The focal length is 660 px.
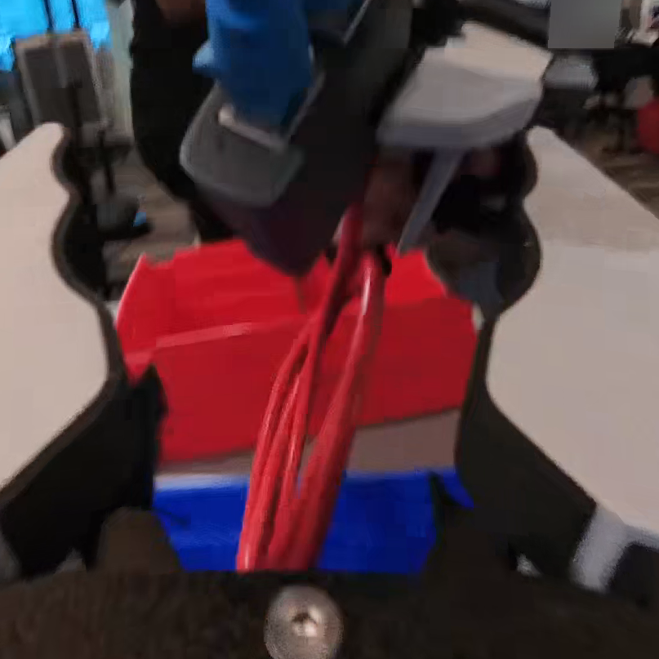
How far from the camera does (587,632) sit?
58mm

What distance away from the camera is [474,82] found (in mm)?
136

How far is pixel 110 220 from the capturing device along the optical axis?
7.348 feet

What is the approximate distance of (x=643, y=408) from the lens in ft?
0.252

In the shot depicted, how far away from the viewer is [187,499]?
0.328m

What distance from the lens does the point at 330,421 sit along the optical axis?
172mm
